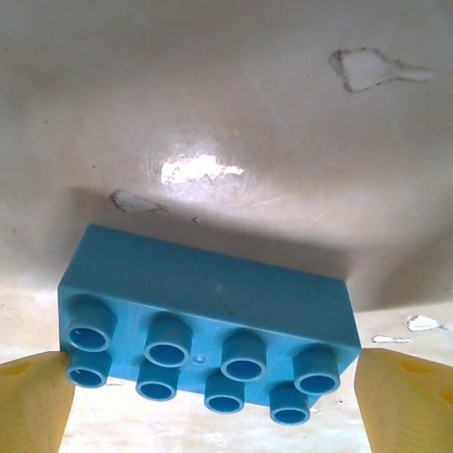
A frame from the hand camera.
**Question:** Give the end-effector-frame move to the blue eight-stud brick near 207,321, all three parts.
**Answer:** The move is 2 mm to the left, 20 mm up and 7 mm back.

